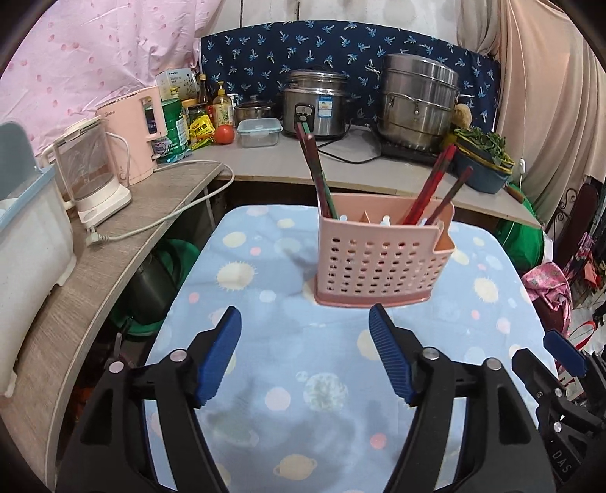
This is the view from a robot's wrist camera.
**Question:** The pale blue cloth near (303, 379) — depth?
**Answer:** 9.6 inches

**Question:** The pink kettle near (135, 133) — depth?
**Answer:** 16.7 inches

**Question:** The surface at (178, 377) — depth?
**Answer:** 2.4 inches

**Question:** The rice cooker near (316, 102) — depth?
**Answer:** 26.4 inches

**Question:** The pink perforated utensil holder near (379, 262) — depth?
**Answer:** 10.6 inches

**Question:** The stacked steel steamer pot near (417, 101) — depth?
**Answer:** 21.1 inches

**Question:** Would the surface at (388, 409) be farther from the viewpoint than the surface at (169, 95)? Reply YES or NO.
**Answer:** NO

